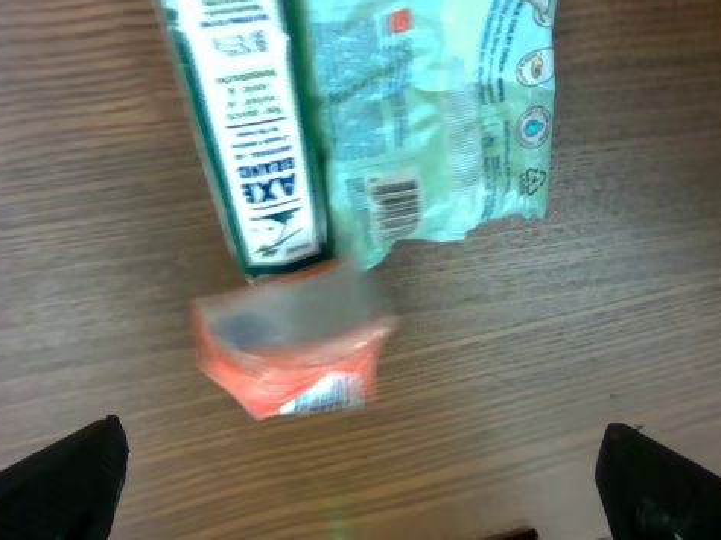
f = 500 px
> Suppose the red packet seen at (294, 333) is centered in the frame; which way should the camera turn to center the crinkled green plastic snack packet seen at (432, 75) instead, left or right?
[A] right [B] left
A
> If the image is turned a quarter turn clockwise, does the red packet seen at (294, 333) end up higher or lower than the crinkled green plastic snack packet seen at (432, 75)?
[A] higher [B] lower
A
